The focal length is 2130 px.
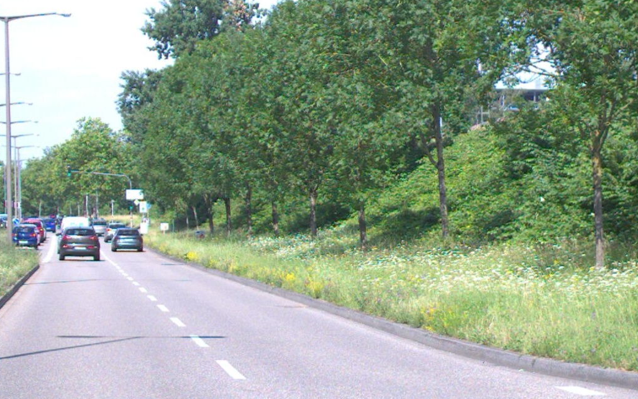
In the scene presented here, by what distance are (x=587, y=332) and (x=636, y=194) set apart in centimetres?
2195

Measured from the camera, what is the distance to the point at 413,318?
1234 inches

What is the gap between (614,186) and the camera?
150 ft

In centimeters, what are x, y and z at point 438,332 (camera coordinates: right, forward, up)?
(163, 2885, -180)

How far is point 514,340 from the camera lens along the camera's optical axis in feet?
82.1

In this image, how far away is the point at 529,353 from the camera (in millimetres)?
23833

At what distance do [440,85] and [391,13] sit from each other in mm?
2113

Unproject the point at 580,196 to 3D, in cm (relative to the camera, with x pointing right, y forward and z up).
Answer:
(591, 4813, 8)

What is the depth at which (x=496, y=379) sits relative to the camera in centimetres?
2098

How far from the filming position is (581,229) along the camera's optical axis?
46926mm

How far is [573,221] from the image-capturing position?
4462 centimetres

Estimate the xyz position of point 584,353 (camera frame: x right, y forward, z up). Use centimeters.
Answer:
(280, 2241, -161)

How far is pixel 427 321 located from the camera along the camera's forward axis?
30207 mm

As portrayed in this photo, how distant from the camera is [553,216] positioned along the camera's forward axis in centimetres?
5321
